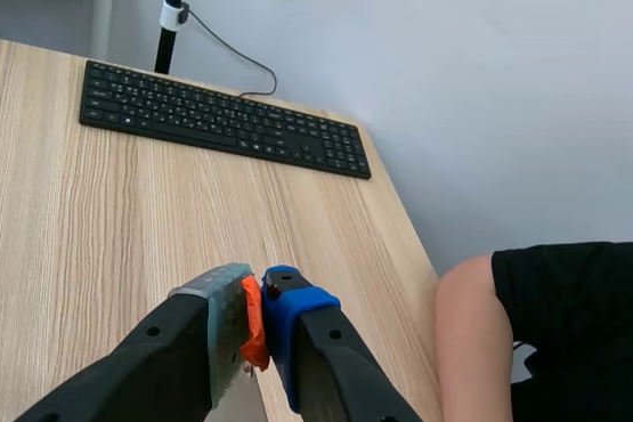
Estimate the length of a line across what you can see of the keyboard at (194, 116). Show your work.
Real size ≈ 40.6 cm
Opposite edges: (82, 91), (364, 154)
Size in the image = sqrt((364 - 82)^2 + (154 - 91)^2) = 289 px
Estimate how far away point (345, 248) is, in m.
0.59
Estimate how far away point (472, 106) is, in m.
0.69
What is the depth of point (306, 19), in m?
0.73
